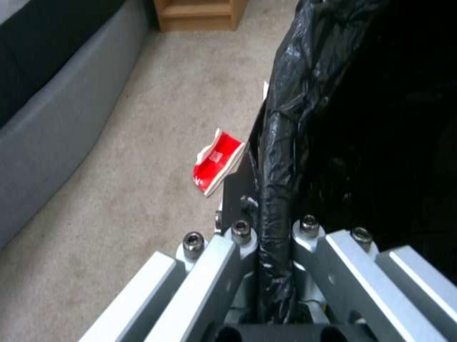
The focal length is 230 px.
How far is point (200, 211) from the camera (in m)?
0.570
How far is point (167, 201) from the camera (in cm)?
59.9
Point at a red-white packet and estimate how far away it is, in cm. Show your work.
Pixel: (216, 164)
Opposite edges: (198, 186), (235, 138)
Size in the image = sqrt((235 - 198)^2 + (186 - 138)^2) = 61 px
Real size: about 15.4 cm
Distance from the camera = focal length * real size / size in the image = 230 * 15.4 / 61 = 58.1 cm
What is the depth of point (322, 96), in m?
0.115
